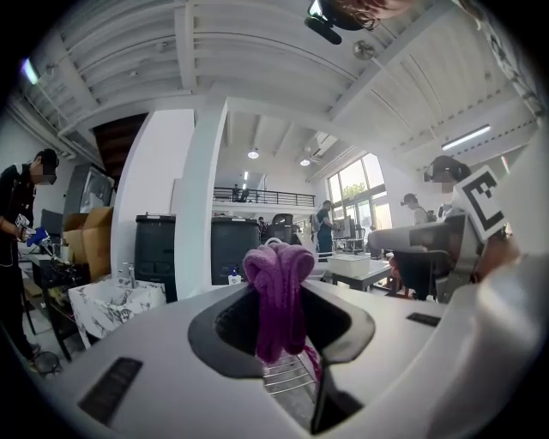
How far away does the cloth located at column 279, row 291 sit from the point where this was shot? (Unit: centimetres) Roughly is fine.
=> About 8 cm.
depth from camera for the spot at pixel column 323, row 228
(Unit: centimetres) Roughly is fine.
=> About 258 cm.
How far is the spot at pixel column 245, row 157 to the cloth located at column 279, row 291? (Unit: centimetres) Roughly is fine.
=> About 731 cm.
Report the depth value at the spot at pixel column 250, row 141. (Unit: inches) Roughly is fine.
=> About 239 in.
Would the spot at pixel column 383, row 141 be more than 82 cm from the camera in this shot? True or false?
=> True.
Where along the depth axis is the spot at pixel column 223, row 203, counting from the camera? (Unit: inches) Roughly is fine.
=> About 222 in.
